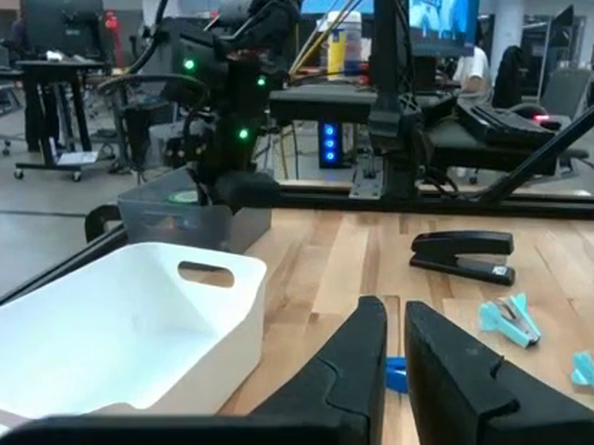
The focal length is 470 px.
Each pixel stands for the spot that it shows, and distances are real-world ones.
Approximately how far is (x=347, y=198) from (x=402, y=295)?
0.917 ft

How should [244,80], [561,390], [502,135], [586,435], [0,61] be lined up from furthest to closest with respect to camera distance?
[0,61], [502,135], [244,80], [561,390], [586,435]

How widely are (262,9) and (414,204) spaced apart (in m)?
0.385

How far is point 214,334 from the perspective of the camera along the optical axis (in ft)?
1.390

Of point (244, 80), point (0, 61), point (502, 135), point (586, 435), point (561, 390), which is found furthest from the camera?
point (0, 61)

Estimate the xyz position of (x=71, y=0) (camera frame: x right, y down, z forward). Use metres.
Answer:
(-1.360, -1.353, 3.068)

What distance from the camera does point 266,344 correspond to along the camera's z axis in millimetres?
423

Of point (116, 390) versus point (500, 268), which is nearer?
point (116, 390)

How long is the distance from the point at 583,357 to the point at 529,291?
0.126 m

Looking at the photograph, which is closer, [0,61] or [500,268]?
[500,268]

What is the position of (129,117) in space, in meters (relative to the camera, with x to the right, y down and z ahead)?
(-1.046, -0.661, 3.126)

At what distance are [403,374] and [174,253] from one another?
0.726 ft

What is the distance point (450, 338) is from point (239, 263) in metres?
0.326

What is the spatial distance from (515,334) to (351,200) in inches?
15.03

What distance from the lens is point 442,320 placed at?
0.089 metres

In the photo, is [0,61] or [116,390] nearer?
[116,390]

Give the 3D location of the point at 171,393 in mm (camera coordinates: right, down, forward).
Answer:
(-71, 99, 275)

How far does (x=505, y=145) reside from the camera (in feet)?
2.380

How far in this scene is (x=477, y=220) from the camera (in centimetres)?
68.6

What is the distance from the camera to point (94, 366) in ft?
1.230

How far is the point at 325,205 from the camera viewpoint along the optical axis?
29.56 inches

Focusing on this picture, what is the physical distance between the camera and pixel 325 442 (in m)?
0.035

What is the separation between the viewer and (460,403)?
64mm
